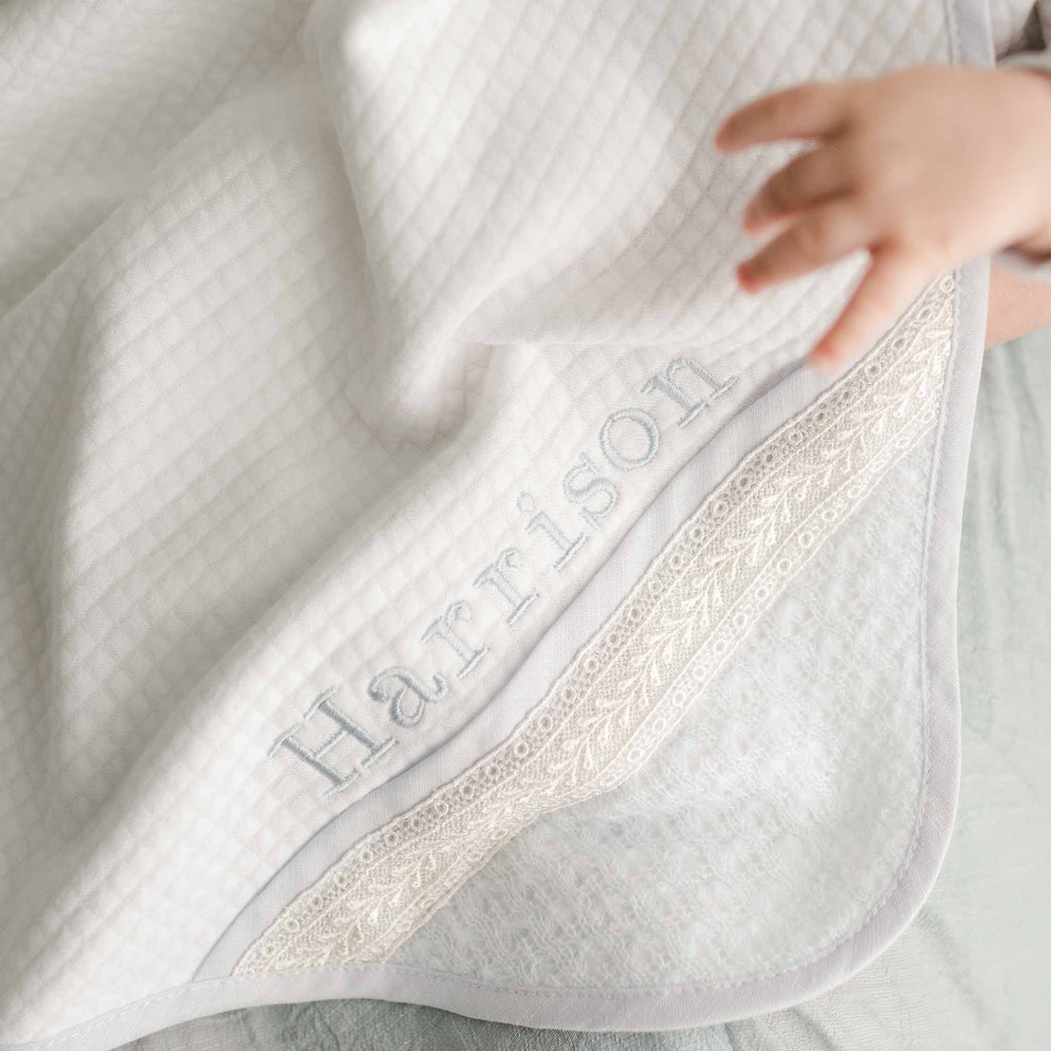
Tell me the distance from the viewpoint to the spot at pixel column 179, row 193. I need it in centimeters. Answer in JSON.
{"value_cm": 36.8}
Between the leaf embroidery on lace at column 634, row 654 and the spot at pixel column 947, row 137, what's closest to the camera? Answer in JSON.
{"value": "spot at pixel column 947, row 137"}
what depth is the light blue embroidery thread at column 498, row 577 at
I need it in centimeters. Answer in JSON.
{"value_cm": 36.0}
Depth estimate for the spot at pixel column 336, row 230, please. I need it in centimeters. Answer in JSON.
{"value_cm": 37.3}
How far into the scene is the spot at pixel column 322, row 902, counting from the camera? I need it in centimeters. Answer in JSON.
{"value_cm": 37.5}
